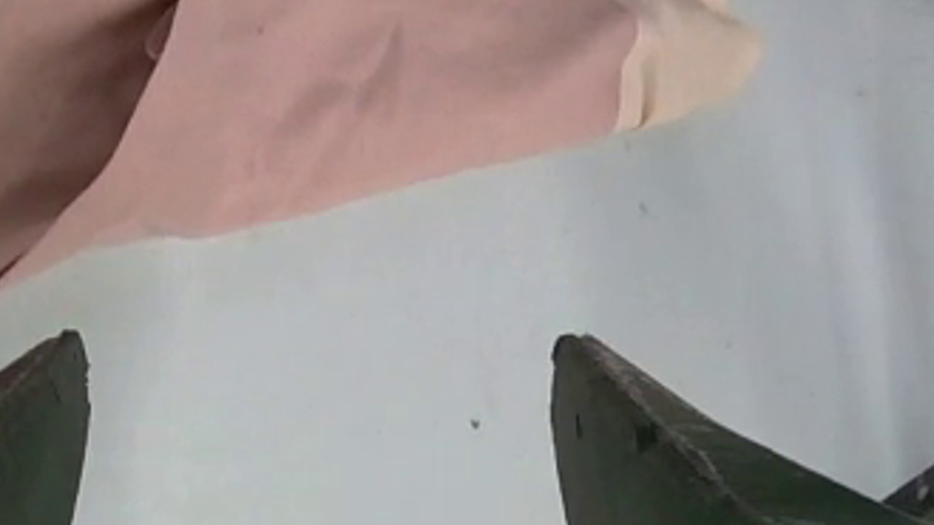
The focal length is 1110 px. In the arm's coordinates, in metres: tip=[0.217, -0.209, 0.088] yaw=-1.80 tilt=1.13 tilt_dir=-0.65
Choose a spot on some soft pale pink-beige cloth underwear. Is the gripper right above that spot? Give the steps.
Soft pale pink-beige cloth underwear: at (234, 29)
Going straight down, the gripper lands at: (39, 355)
Gap right in the picture ≈ 0.031 m
Gap up in the picture ≈ 0.064 m
Picture right, in the arm's axes = (cos(yaw), sin(yaw)) = (cos(-1.80), sin(-1.80)) = (-0.227, -0.974)
Picture up, in the arm's axes = (-sin(yaw), cos(yaw)) = (0.974, -0.227)
Move = gap right × picture right + gap up × picture up = 0.031 × (-0.227, -0.974) + 0.064 × (0.974, -0.227) = (0.055, -0.045) m
Goal = tip + move = (0.217, -0.209) + (0.055, -0.045) = (0.272, -0.254) m
Length of the move = √(0.055² + (-0.045)²) = 0.071 m
Lined up (within 0.02 m)? 0.071 ≥ 0.02, so no
